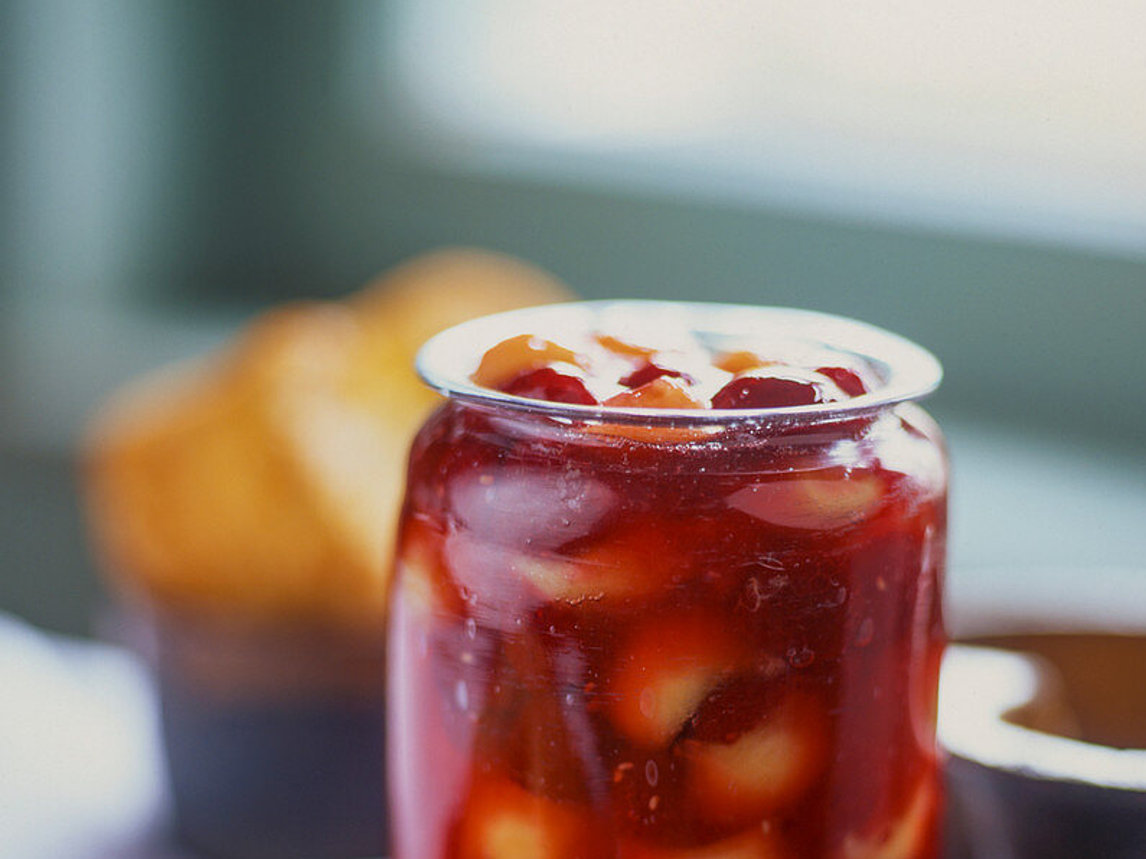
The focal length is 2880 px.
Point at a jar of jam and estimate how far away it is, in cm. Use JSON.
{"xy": [673, 770], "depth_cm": 39.8}
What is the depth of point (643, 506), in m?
0.393
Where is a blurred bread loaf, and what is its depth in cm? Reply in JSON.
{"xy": [286, 450], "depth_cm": 55.4}
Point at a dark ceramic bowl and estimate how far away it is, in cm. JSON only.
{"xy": [270, 737], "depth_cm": 54.9}
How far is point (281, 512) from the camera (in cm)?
54.9
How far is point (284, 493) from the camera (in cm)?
55.0
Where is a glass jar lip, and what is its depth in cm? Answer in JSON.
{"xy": [669, 327], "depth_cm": 44.3}
